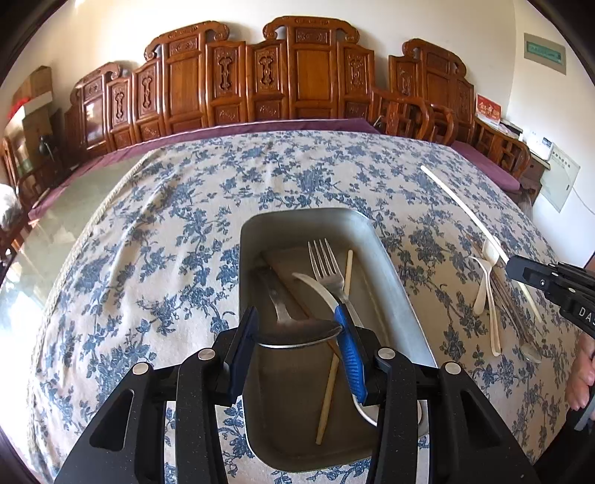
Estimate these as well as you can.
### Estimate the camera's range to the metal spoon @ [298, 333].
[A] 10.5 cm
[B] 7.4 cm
A

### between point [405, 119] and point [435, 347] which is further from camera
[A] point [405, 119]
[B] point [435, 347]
A

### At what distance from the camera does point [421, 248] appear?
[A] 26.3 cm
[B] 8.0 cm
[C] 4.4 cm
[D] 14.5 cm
A

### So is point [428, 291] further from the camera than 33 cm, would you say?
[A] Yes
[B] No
B

